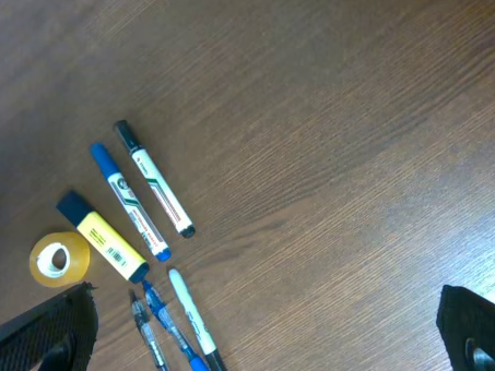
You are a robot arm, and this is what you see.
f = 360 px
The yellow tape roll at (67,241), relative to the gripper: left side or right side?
It's left for the yellow tape roll at (67,241).
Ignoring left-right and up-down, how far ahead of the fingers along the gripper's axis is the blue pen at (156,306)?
The blue pen at (156,306) is 7 inches ahead.
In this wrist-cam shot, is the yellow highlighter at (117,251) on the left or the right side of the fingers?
Going by the photo, left.
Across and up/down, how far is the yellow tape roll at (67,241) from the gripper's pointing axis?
Move the gripper 8 inches left and 5 inches down.
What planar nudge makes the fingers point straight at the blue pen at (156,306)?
Approximately 4 inches left and 8 inches down.
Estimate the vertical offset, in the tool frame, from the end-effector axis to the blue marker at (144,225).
The TCP, moving up or down in the gripper's frame to center on the blue marker at (144,225), needs to go 5 inches down.
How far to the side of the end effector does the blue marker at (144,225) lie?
Maybe 5 inches left.
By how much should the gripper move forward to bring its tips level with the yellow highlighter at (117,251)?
Around 8 inches forward.
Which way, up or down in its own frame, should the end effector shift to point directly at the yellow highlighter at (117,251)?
The gripper should go down.
